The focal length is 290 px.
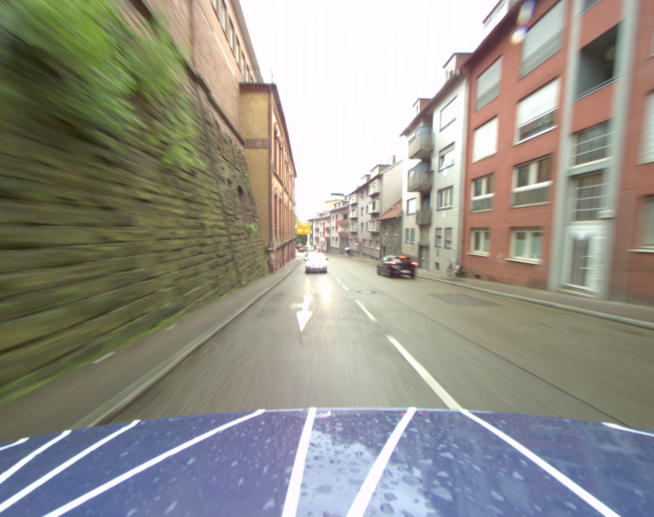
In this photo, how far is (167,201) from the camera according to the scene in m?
7.21

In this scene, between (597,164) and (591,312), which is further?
(597,164)

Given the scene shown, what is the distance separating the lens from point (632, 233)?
8564 millimetres

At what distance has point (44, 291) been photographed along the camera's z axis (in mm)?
3460

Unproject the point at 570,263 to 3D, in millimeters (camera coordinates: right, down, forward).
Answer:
(8558, 172, 10816)

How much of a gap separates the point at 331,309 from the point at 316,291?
162 inches

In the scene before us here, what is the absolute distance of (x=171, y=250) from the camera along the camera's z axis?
6886mm

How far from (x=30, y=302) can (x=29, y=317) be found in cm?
17

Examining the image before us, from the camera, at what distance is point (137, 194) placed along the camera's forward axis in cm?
600

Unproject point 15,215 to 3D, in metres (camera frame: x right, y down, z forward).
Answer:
(-3.70, -0.51, 3.31)

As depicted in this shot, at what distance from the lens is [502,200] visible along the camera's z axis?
14259mm

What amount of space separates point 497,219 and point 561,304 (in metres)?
6.40

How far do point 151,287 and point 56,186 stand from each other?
2.49m

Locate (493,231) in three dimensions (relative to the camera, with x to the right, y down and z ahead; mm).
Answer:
(8177, -1354, 15037)

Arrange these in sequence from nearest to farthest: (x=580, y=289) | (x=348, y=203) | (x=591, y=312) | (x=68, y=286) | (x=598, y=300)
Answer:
(x=68, y=286) → (x=591, y=312) → (x=598, y=300) → (x=580, y=289) → (x=348, y=203)

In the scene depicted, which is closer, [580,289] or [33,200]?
[33,200]

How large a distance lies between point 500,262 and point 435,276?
5.52 m

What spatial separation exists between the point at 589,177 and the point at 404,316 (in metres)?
8.06

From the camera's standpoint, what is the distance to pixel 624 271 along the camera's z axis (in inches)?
343

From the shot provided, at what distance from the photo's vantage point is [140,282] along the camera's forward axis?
5430 mm

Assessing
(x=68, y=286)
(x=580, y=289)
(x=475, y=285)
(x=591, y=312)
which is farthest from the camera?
(x=475, y=285)

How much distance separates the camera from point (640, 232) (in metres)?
8.46

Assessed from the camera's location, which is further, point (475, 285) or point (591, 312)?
point (475, 285)
